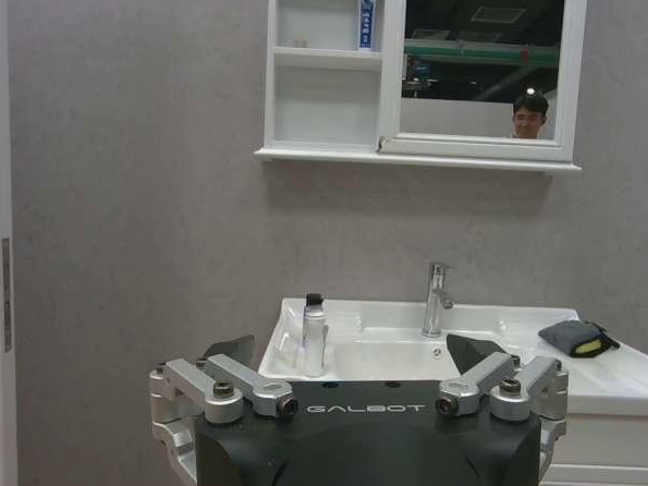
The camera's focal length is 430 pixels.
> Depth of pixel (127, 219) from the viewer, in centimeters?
It's about 114 centimeters away.
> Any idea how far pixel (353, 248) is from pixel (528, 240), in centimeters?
The distance is about 48 centimeters.
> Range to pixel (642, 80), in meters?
1.12 meters from the camera.
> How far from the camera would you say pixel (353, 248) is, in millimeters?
1154 millimeters.
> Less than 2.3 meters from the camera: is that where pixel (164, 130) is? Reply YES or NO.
YES.
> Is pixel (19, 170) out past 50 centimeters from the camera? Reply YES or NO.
YES.
